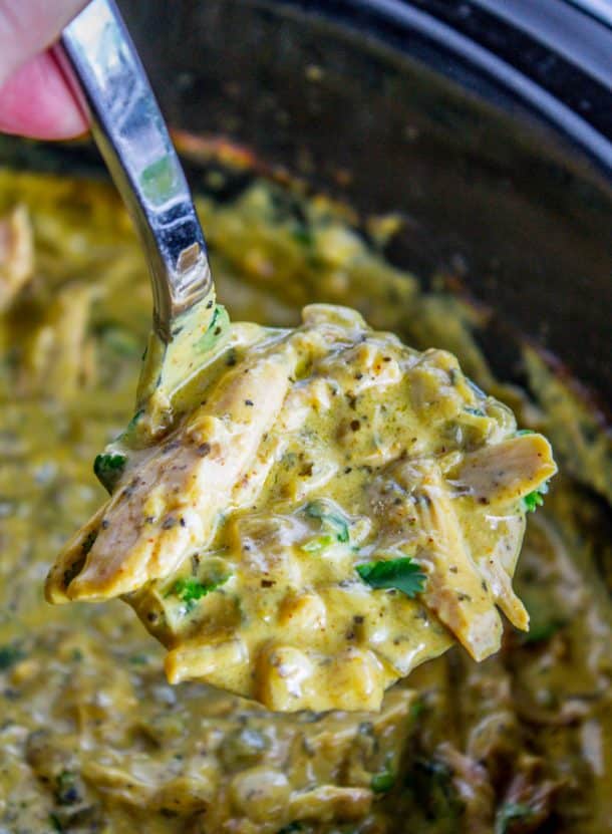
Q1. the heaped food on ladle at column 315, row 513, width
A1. 105 mm

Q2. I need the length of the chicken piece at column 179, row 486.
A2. 69 mm

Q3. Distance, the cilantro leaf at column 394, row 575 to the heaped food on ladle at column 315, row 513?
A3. 21 mm

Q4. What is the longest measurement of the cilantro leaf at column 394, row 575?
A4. 14 mm

